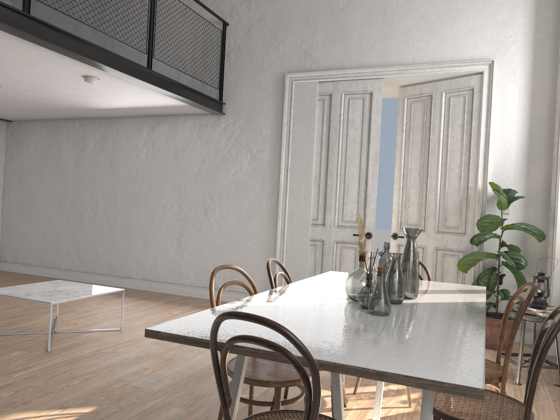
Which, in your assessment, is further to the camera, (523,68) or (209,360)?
(523,68)

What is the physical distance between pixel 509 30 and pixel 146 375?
483cm

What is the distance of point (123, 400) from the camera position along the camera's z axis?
9.83 ft

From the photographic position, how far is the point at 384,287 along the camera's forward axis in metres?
2.16

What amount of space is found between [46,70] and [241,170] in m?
2.51

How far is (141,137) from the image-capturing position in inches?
273

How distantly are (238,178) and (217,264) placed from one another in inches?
46.5

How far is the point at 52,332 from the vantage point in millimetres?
4367

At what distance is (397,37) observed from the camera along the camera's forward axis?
553cm

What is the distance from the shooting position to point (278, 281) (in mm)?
6055

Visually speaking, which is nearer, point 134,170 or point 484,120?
point 484,120

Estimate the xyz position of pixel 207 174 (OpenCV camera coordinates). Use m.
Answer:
(-0.97, -0.53, 6.50)

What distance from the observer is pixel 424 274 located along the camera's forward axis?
5603 millimetres

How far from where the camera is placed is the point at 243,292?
6257 mm

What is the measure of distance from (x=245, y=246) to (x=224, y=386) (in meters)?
4.69

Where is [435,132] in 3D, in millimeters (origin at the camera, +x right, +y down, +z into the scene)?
(1778, -936, 5562)

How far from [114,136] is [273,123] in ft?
8.39

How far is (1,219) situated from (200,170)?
3.91 m

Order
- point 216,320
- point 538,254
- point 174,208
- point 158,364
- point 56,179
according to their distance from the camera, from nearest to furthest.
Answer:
point 216,320 → point 158,364 → point 538,254 → point 174,208 → point 56,179

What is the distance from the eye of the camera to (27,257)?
25.6 feet

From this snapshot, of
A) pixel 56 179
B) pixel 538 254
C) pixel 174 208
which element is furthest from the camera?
pixel 56 179

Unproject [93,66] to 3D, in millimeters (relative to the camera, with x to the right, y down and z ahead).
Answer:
(-1706, -1349, 4429)

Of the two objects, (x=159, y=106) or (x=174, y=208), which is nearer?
(x=159, y=106)
